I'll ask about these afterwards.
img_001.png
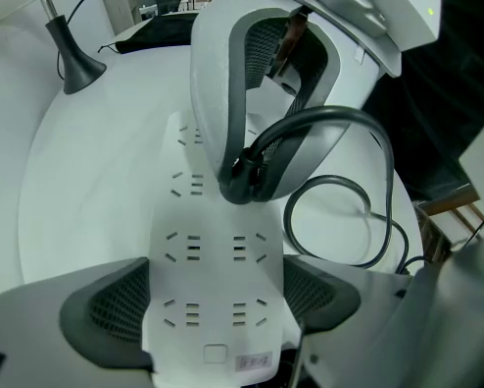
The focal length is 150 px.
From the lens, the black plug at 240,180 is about 8 cm away.
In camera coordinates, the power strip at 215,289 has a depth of 8 cm.
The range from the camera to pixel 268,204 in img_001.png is 11 cm.
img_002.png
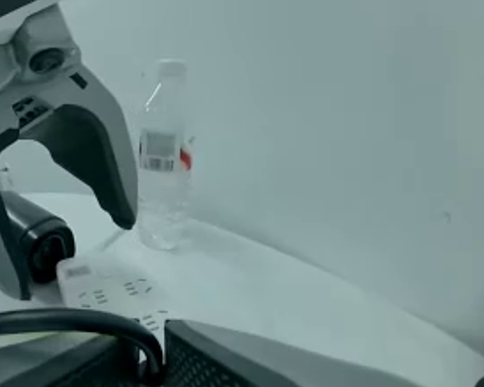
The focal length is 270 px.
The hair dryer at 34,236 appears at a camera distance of 20 cm.
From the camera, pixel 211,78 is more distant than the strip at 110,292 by 17 cm.
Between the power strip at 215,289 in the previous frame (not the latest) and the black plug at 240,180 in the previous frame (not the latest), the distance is 7 cm.
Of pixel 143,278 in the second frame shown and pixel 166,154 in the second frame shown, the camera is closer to pixel 143,278 in the second frame shown.
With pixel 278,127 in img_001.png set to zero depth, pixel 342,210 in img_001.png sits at 9 cm.
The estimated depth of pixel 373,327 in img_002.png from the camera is 28 cm.
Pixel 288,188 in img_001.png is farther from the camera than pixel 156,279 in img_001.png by 3 cm.
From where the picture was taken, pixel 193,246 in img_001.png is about 9 cm away.
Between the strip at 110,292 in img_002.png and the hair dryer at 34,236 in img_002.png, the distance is 9 cm.
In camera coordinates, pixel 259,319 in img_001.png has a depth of 8 cm.
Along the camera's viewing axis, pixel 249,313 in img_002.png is 26 cm out.
